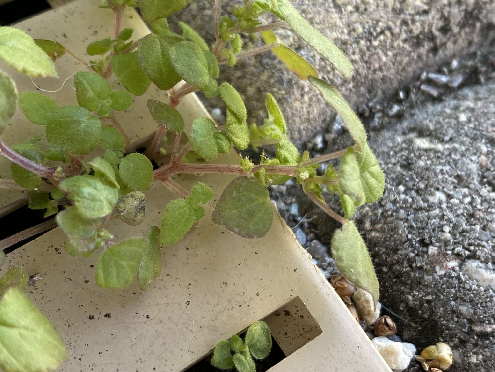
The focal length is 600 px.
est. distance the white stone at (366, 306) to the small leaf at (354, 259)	1.6 inches.
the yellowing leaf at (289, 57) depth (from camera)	5.1 inches.
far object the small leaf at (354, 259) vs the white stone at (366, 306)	The white stone.
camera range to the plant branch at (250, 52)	5.0 inches.
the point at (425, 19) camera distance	7.0 inches.
